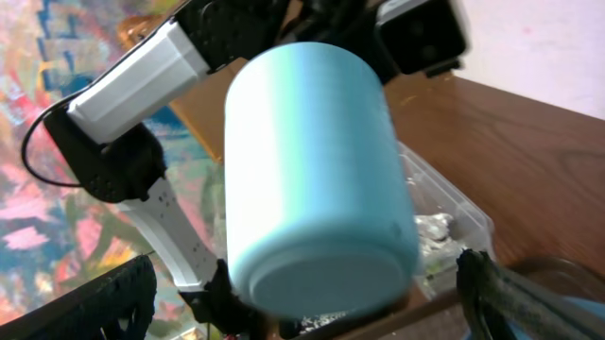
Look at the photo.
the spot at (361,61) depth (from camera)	12.4 centimetres
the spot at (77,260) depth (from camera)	117.5 centimetres
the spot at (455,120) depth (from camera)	78.6 centimetres
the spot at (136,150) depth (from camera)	39.3 centimetres
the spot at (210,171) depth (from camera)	107.0 centimetres
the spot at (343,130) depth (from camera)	9.4 centimetres
